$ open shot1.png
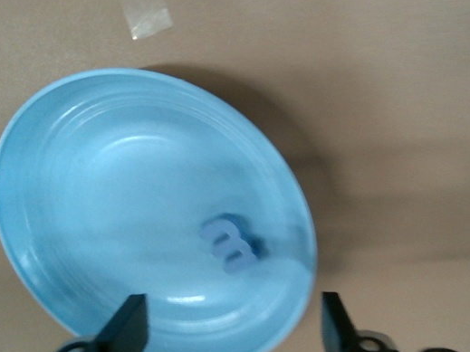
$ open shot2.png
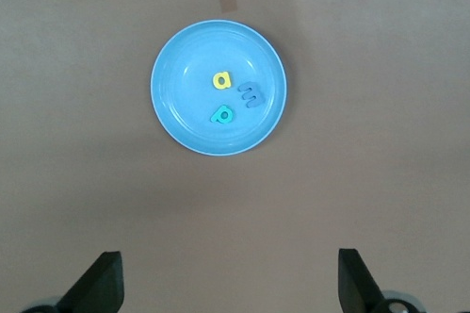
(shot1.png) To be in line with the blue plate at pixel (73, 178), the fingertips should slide 106 millimeters to the left.
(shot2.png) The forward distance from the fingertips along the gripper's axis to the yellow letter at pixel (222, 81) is 393 millimeters.
